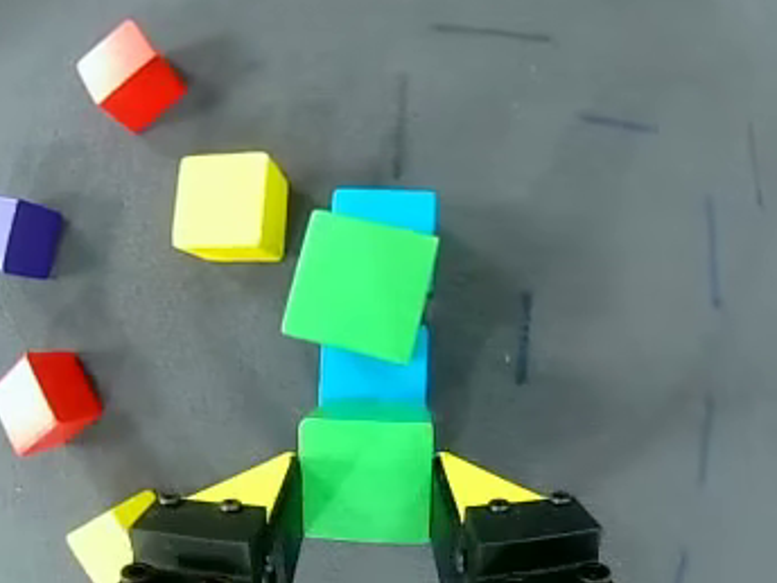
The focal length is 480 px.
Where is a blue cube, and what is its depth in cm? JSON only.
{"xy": [351, 376], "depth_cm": 13.1}
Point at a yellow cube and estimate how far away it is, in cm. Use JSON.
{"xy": [229, 206], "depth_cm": 13.8}
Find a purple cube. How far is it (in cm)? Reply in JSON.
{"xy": [14, 233], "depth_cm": 14.4}
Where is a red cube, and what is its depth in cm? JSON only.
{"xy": [129, 77], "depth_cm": 14.7}
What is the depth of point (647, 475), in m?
0.151
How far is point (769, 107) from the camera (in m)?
0.164
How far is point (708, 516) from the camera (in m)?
0.147
